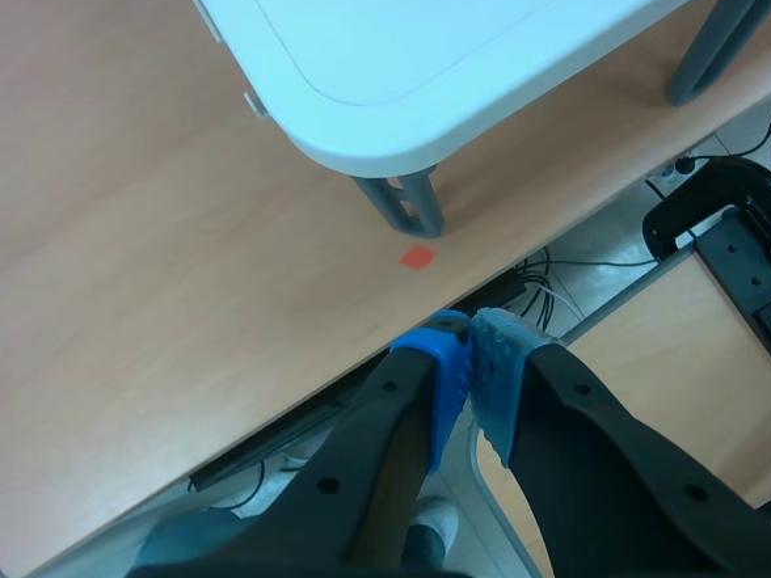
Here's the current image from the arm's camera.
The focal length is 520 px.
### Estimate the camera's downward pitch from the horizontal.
76°.

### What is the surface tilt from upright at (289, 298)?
90°.

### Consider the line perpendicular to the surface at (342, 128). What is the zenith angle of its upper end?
9°.

